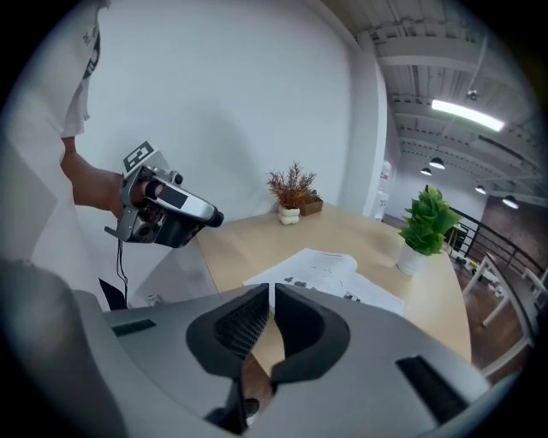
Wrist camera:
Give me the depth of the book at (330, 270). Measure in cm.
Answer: It's 28.6 cm away.
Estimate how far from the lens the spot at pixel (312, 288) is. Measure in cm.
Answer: Roughly 24.1 cm from the viewpoint.
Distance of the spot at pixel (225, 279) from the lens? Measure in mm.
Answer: Approximately 309 mm.
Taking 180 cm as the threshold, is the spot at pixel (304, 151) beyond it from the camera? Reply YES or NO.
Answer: NO
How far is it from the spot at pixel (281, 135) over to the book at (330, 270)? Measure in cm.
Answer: Roughly 68.6 cm.
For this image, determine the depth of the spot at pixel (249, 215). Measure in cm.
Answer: Estimated at 69.7 cm.
